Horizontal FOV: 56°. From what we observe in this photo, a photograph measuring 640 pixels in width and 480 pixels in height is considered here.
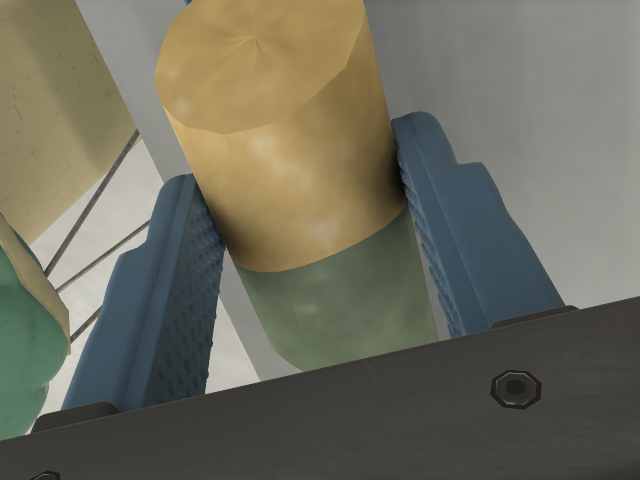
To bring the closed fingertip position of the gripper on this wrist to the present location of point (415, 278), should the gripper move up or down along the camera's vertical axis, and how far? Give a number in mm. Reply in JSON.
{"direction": "down", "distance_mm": 25}

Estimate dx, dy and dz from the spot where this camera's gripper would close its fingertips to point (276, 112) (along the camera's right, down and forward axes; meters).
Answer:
(-0.004, -0.009, -0.036)

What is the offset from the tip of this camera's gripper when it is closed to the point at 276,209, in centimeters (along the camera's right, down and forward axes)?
(-0.5, 0.9, -2.6)

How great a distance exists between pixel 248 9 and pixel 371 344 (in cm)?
8.4

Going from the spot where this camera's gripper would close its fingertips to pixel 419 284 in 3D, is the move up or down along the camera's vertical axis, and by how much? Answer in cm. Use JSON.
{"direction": "down", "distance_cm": 2.7}

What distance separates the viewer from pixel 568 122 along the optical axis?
218 mm

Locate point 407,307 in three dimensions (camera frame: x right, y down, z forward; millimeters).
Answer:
(22, 17, 153)

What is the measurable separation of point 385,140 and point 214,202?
0.040 metres

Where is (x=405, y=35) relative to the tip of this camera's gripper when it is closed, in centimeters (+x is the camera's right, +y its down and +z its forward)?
(3.5, -5.8, 6.5)

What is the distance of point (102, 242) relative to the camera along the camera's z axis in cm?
179.0

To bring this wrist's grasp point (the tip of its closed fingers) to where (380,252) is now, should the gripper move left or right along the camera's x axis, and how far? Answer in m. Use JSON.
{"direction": "right", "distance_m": 0.018}

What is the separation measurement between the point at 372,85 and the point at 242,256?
4.8cm

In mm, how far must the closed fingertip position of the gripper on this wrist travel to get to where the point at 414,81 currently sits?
96

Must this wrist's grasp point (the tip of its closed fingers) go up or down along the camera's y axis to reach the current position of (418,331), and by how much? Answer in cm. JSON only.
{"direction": "down", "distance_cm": 3.9}

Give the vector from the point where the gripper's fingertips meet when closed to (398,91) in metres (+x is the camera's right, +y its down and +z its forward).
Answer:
(0.034, -0.041, 0.080)

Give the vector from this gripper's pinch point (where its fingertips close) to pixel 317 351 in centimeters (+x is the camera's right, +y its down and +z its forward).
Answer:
(0.3, 4.3, -0.1)

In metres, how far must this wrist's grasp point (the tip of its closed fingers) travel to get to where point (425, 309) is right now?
0.048

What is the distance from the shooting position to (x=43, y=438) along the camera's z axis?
7.0 centimetres

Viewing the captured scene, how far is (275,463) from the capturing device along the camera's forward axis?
0.059 meters

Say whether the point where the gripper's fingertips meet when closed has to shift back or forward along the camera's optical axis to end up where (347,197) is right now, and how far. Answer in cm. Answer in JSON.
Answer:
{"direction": "back", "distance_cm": 2.4}
